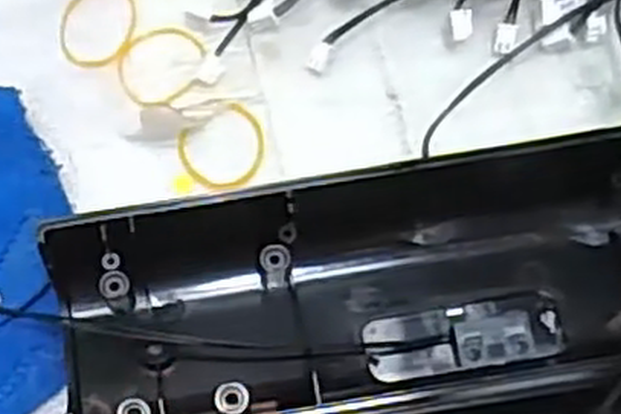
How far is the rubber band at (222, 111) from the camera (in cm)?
32.6
